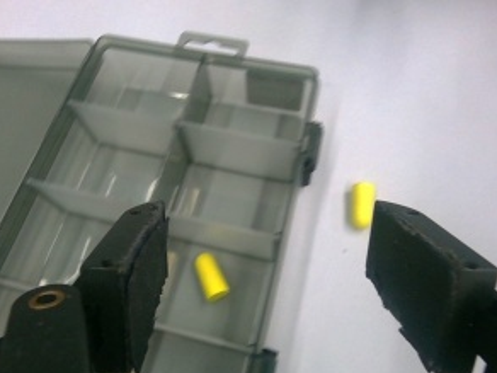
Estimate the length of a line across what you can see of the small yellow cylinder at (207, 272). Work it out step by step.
Real span ≈ 2.5 cm
Edge pixels: (199, 254), (220, 299)
Span in the image = √((220 - 199)² + (299 - 254)²) = 50 px
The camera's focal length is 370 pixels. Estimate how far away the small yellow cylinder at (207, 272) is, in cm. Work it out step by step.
Depth = focal length × real span / span in the image = 370 × 2.5 / 50 = 18.5 cm
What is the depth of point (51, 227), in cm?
21.5
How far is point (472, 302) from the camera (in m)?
0.068
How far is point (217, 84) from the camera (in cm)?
23.0
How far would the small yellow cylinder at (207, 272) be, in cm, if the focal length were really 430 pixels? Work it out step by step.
Depth = focal length × real span / span in the image = 430 × 2.5 / 50 = 21.5 cm
